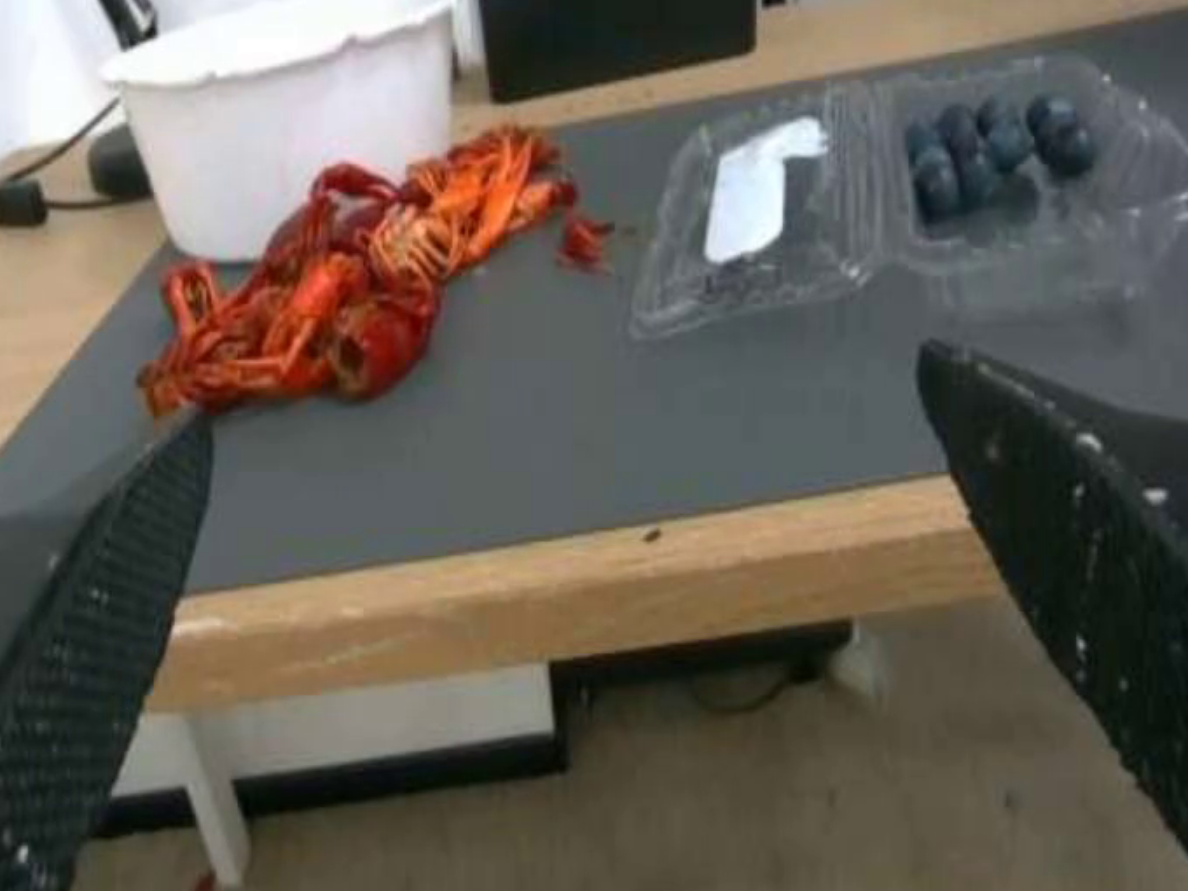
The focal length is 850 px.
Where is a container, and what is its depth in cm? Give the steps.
Location: (271, 93)
Edges: (147, 172), (450, 45)
Span in pixels = √((450 − 147)² + (172 − 45)²) = 329 px
True span ≈ 18.8 cm
Depth = focal length × true span ÷ span in pixels = 850 × 18.8 ÷ 329 = 48.6 cm
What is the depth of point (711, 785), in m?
1.11
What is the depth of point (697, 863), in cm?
103.5
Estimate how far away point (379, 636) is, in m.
0.26
